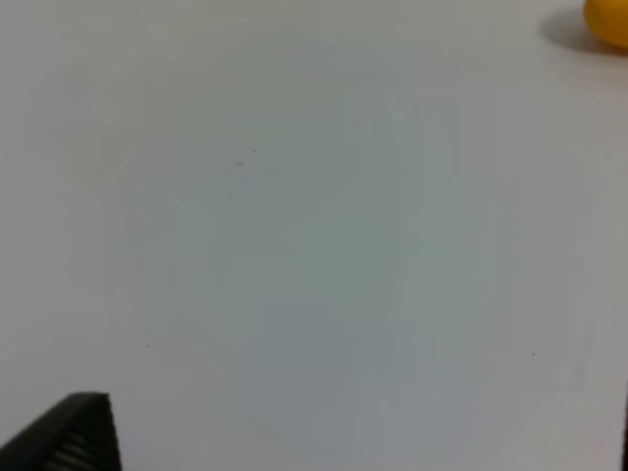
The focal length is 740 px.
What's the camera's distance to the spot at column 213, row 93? 21.1 inches
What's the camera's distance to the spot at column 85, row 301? 16.5 inches
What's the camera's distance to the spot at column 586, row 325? 15.9 inches
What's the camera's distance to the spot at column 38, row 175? 19.0 inches
